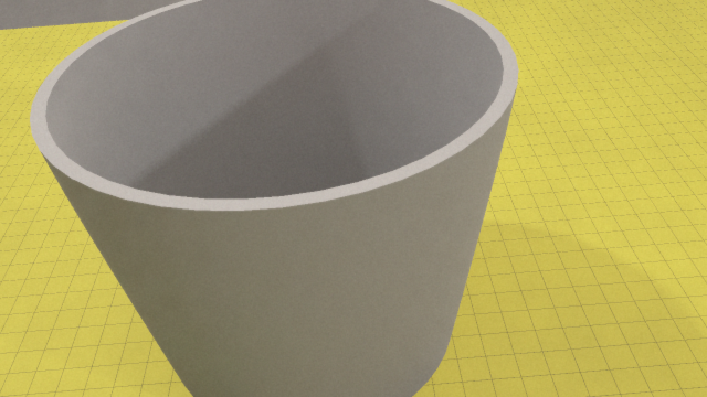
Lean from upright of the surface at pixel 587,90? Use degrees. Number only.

90

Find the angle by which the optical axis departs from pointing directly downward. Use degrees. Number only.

53

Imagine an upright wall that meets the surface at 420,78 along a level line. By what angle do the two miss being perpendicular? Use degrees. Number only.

82

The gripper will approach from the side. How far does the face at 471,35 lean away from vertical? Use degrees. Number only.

7

